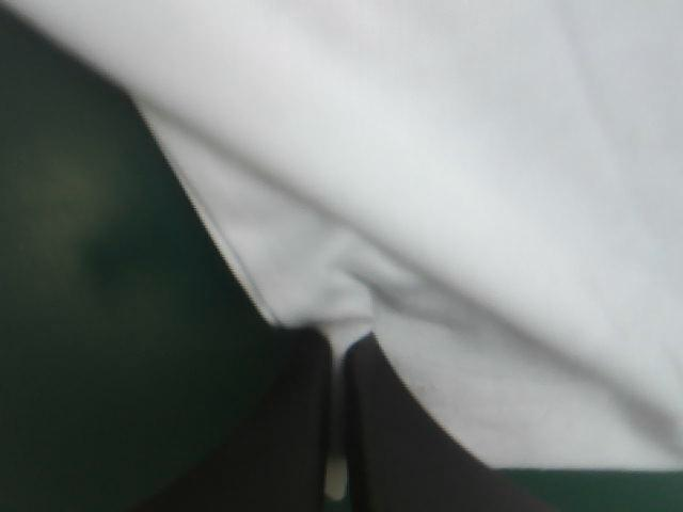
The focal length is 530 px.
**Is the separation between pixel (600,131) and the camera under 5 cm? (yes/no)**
No

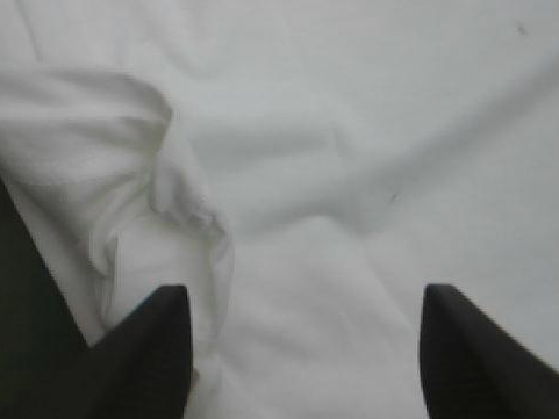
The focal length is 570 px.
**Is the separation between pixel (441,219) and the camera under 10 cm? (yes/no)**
No

